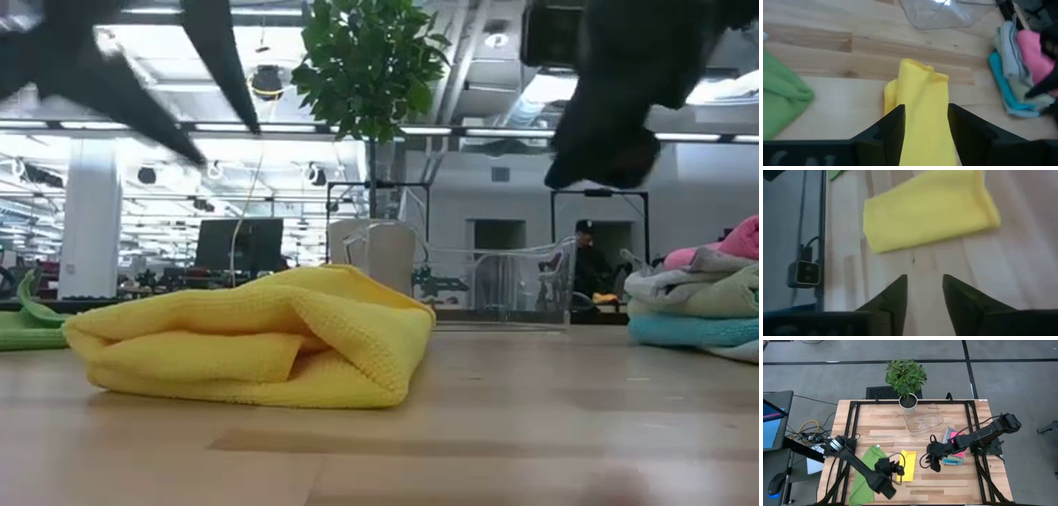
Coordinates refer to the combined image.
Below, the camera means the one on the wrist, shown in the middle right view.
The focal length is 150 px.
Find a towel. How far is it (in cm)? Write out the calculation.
Position in the image: (929, 211)
Opposite edges: (863, 221), (988, 193)
Span in the image = sqrt((988 - 863)**2 + (221 - 193)**2) = 128 px
Real span ~ 21.5 cm
Distance from the camera = focal length * real span / span in the image = 150 * 21.5 / 128 = 25.2 cm
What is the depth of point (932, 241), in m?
0.24
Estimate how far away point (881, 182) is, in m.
0.32
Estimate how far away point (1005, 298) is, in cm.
18.4
